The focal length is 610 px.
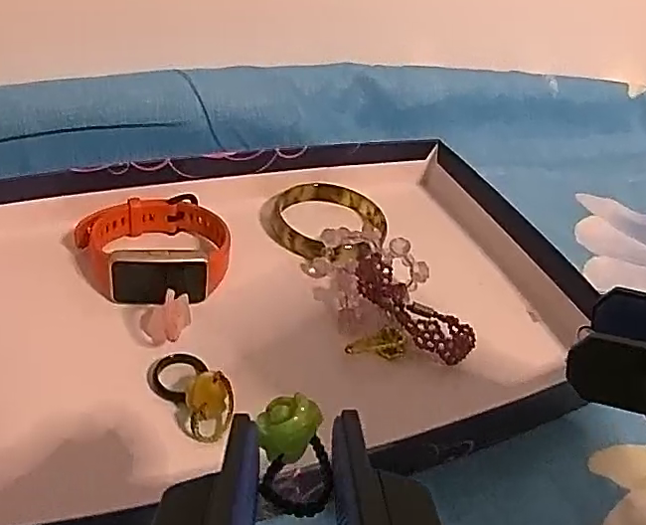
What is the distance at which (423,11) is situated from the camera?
42.2cm

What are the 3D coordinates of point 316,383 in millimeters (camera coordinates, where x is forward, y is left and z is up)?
(244, 2, -49)

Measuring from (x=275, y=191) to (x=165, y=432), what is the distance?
0.165 meters

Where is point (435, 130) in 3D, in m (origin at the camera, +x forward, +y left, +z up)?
(0.452, -0.086, 0.100)

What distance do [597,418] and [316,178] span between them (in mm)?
199

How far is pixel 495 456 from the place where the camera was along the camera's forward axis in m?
0.228

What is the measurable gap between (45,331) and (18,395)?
0.115 ft

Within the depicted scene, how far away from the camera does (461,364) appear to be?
0.872ft

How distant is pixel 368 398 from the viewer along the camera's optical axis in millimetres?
243

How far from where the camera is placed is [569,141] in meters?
0.499

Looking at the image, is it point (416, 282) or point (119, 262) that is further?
point (416, 282)

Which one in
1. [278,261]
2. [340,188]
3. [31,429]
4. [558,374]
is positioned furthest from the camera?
[340,188]

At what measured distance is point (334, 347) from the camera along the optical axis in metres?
0.262

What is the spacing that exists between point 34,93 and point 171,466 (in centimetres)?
24.5

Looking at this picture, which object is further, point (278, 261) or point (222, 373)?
point (278, 261)

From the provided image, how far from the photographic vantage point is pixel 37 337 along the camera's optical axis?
0.765 ft

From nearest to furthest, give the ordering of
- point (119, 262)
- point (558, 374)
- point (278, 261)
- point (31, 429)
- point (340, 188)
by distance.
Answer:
point (31, 429) → point (119, 262) → point (558, 374) → point (278, 261) → point (340, 188)

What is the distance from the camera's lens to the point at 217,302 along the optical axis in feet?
0.885

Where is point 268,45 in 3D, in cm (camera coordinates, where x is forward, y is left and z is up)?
(39.0, 3.5, 14.5)

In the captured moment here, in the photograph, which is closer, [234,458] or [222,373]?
[234,458]

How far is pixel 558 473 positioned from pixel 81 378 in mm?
194

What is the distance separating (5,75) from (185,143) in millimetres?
123

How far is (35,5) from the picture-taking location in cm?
30.7
